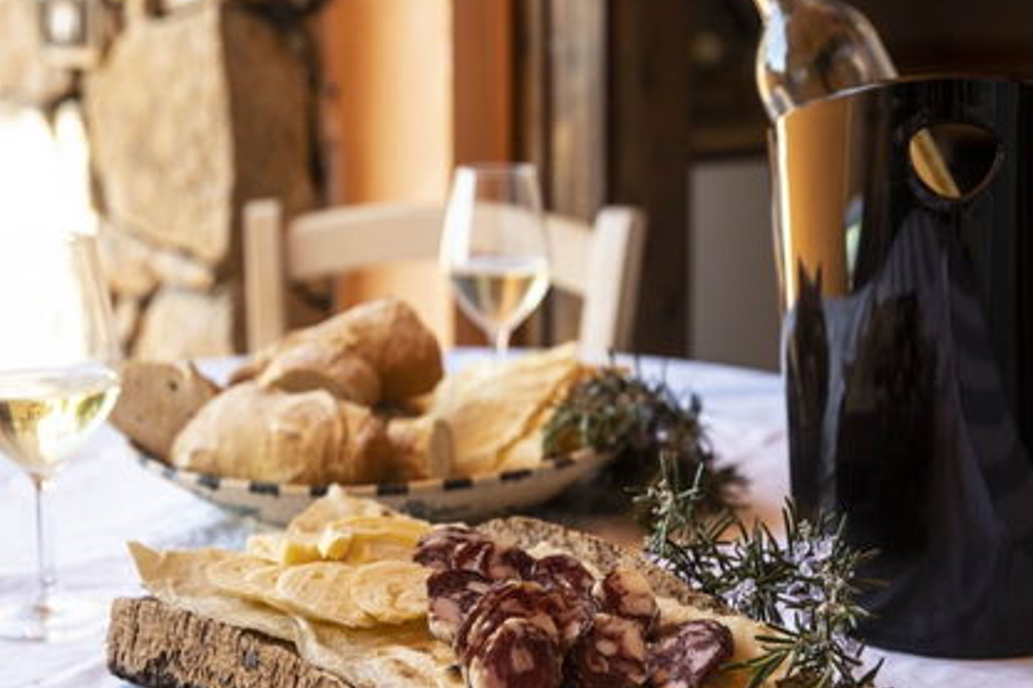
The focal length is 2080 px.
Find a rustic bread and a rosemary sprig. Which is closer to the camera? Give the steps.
Rustic bread: pixel (284, 438), depth ≈ 116.7 cm
Rosemary sprig: pixel (773, 589), depth ≈ 94.1 cm
Comparison: 94.1 < 116.7
Closer: rosemary sprig
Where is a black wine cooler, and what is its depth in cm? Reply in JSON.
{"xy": [957, 346], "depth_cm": 99.8}
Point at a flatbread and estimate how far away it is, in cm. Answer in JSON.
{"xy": [505, 408], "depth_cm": 125.2}
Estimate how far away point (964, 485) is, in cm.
100.7
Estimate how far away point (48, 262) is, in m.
1.09
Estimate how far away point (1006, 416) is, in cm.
100.4
